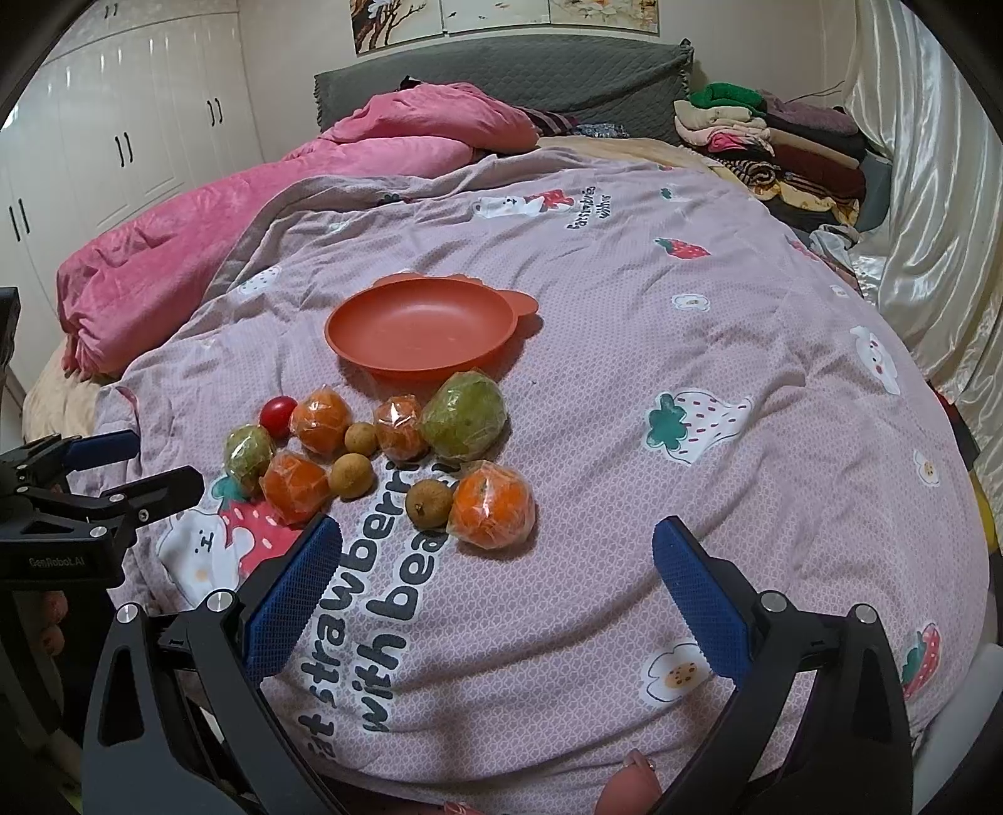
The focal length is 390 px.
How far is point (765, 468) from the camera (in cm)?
17.9
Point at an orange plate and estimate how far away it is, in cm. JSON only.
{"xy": [420, 333], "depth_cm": 30.1}
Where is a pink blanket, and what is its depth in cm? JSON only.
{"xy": [199, 232], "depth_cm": 38.9}
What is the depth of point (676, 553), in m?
0.092
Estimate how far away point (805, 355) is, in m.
0.247
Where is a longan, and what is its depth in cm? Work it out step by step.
Location: (428, 502)
Opposite edges: (429, 479), (429, 531)
Size in the image = 531 - 479 = 52 px
True size ~ 2.7 cm
Depth = focal length * true size / size in the image = 390 * 2.7 / 52 = 20.2 cm
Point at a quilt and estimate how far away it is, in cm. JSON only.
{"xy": [627, 389], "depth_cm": 23.1}
